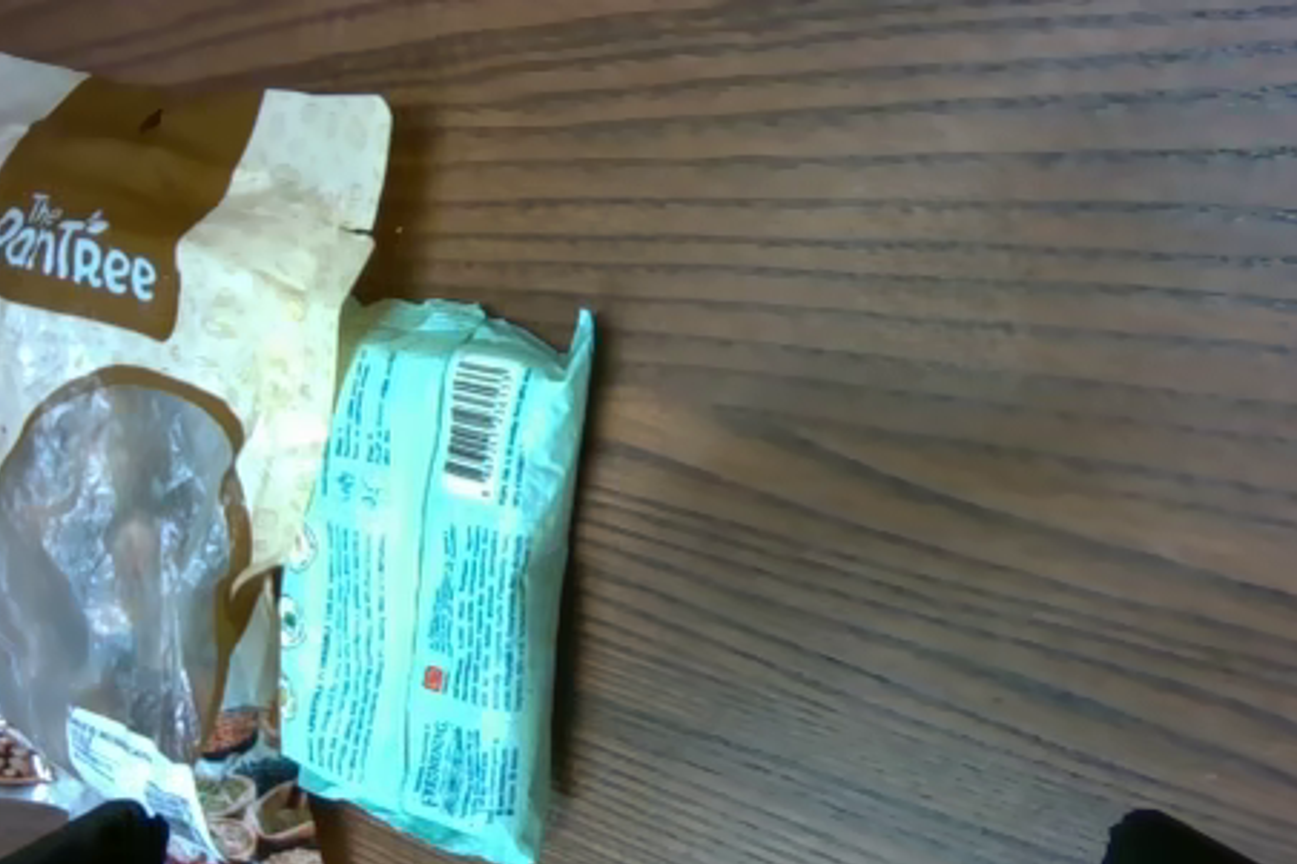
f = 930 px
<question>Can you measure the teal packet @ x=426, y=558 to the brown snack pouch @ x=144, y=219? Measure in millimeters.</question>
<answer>101mm</answer>
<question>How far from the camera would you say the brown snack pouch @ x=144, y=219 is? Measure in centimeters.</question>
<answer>21.0cm</answer>
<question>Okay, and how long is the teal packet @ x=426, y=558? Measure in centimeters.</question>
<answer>12.2cm</answer>
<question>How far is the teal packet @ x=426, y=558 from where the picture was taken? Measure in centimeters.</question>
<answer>20.6cm</answer>
